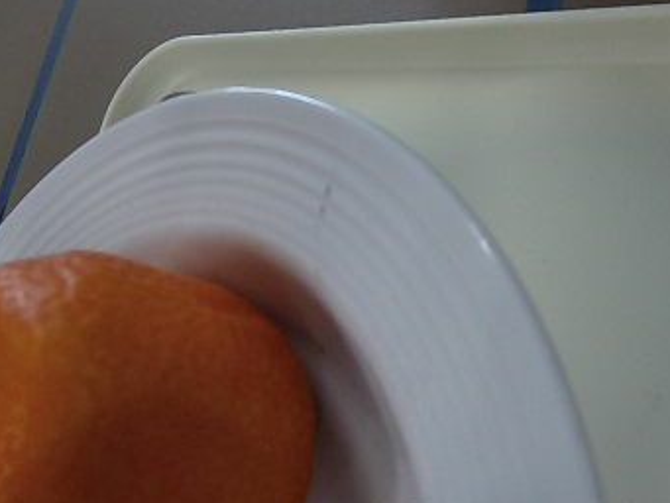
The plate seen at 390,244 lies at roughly 138 millimetres from the camera.
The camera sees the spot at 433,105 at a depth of 267 millimetres.
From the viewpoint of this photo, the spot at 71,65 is 401 millimetres away.
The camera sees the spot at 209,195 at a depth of 169 millimetres.
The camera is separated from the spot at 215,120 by 172 millimetres.
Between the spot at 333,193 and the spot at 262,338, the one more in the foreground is the spot at 333,193.
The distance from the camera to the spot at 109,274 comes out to 170 millimetres.
